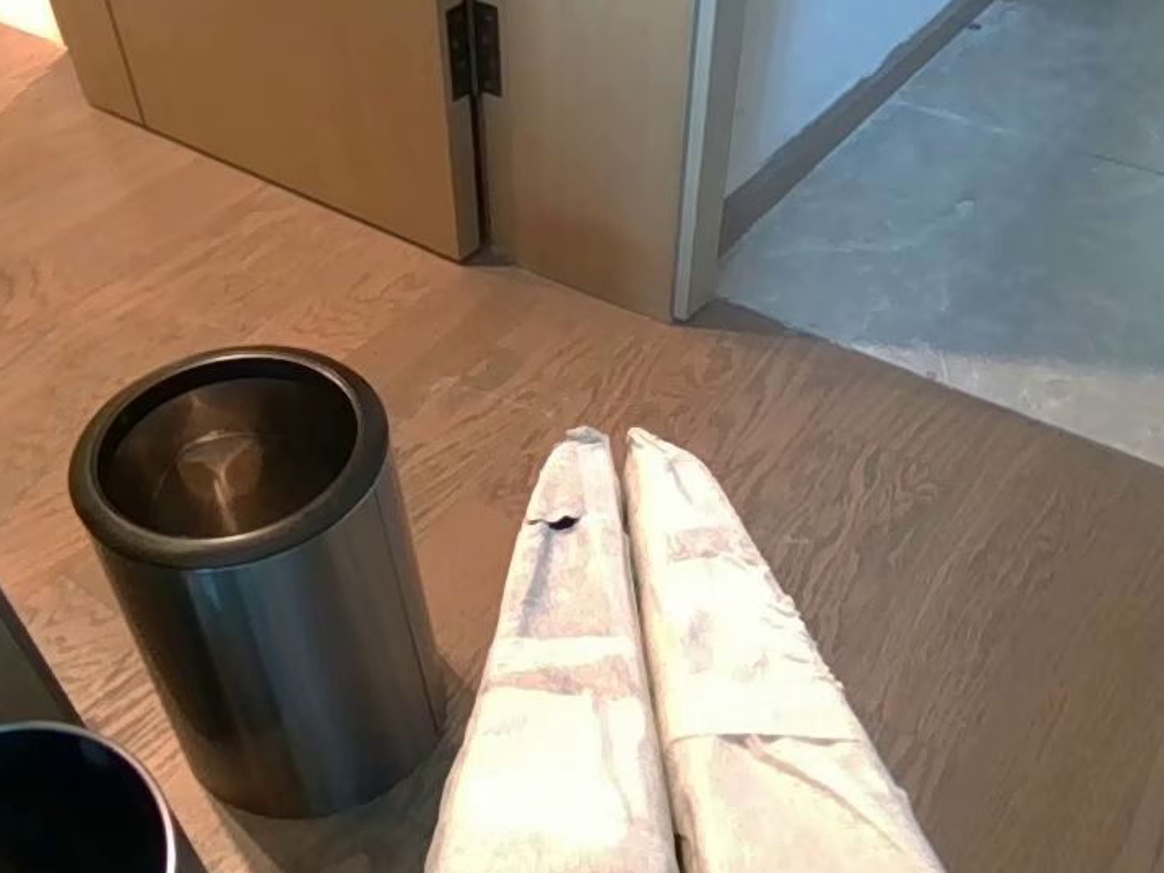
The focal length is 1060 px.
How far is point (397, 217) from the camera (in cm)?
138.9
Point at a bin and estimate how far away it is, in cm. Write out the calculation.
Location: (231, 470)
Edge pixels: (185, 360), (378, 792)
Apparent size = sqrt((378 - 185)**2 + (792 - 360)**2) = 473 px
True size ~ 36.4 cm
Depth = focal length * true size / apparent size = 1060 * 36.4 / 473 = 81.6 cm
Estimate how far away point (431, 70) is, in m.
1.192
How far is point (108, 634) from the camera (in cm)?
97.8
